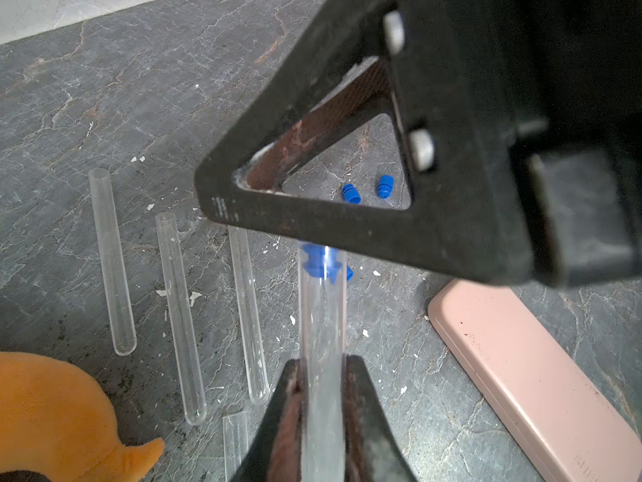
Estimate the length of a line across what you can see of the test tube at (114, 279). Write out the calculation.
Actual size: about 16.2 cm
Opposite edges: (96, 167), (127, 354)
Apparent size = sqrt((127 - 96)^2 + (354 - 167)^2) = 190 px
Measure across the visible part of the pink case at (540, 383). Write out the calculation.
Actual size: about 7.2 cm
Opposite edges: (500, 419), (570, 358)
Apparent size = sqrt((570 - 500)^2 + (419 - 358)^2) = 93 px
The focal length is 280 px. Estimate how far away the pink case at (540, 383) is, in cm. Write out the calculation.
Depth = focal length * actual size / apparent size = 280 * 7.2 / 93 = 21.7 cm
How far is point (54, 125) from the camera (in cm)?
27.6
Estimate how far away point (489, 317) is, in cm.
23.1
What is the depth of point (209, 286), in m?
0.234
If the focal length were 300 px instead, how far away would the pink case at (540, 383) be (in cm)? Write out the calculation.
Depth = focal length * actual size / apparent size = 300 * 7.2 / 93 = 23.2 cm
